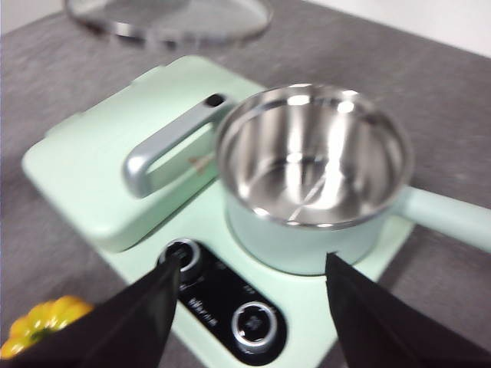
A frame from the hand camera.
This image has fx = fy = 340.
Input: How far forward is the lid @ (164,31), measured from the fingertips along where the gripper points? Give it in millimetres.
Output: roughly 210 mm
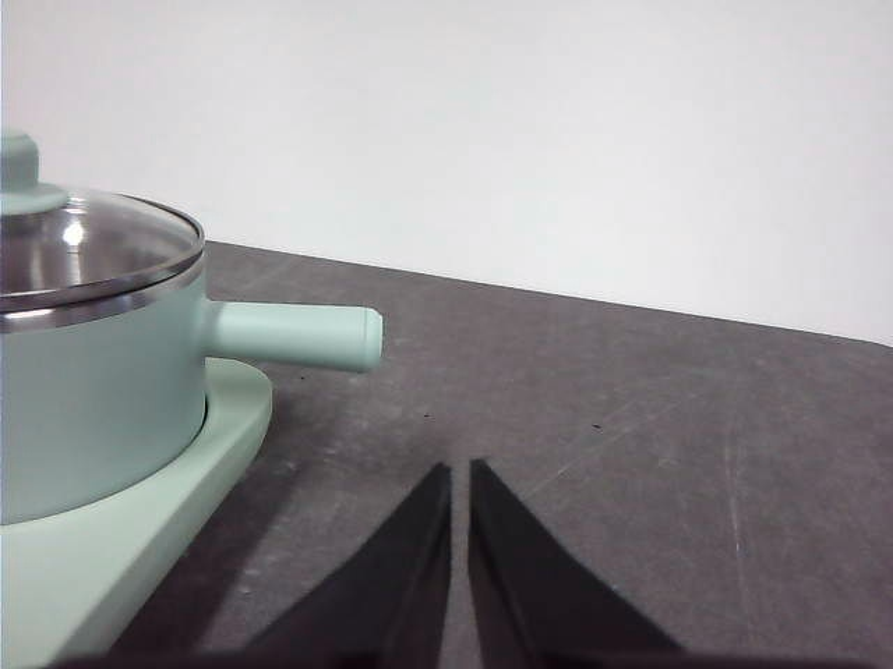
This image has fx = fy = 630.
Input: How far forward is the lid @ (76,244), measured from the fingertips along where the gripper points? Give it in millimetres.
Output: roughly 175 mm
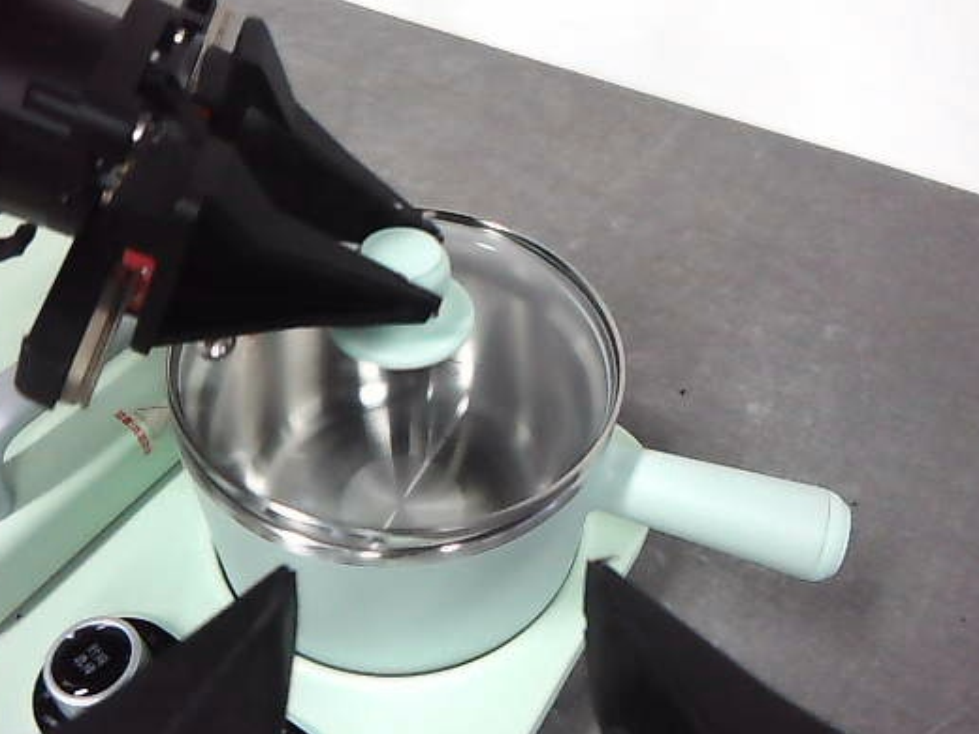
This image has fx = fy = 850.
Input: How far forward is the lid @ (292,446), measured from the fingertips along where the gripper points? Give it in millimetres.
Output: roughly 191 mm
